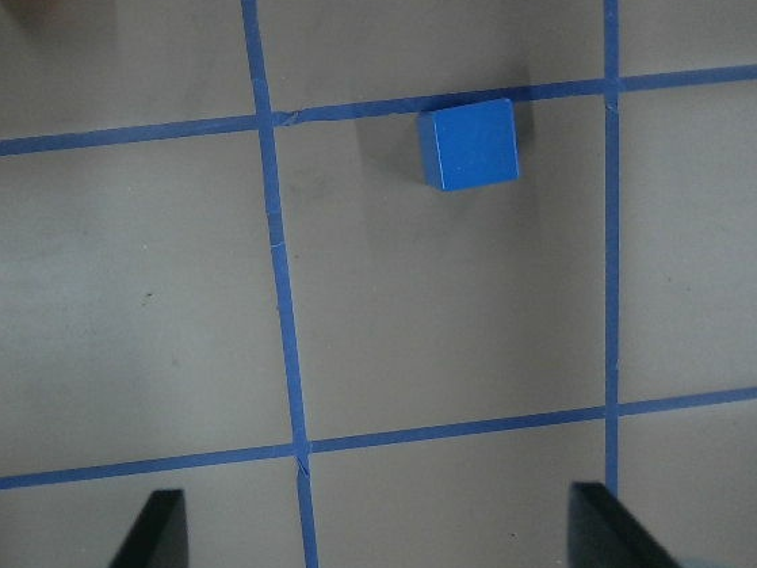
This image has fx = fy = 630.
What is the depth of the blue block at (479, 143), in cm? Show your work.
Real span ~ 5.7 cm
Opposite edges: (423, 153), (515, 138)
Span in pixels = sqrt((515 - 423)**2 + (153 - 138)**2) = 93 px
Distance from the camera = focal length * real span / span in pixels = 630 * 5.7 / 93 = 38.6 cm
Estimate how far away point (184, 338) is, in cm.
44.9
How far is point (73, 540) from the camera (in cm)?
47.8
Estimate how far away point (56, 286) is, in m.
0.436
